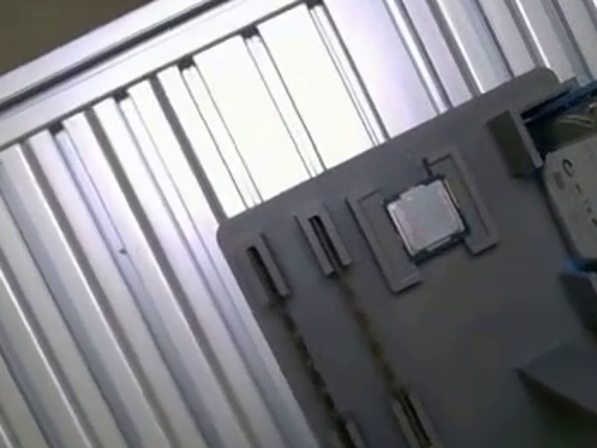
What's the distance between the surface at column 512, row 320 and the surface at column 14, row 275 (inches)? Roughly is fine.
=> about 11 in
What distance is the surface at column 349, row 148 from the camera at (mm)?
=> about 377 mm
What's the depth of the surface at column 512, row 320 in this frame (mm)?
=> about 368 mm
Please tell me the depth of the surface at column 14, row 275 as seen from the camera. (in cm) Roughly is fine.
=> about 37 cm
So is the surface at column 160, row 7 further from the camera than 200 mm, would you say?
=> yes
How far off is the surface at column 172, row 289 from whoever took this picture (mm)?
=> about 375 mm
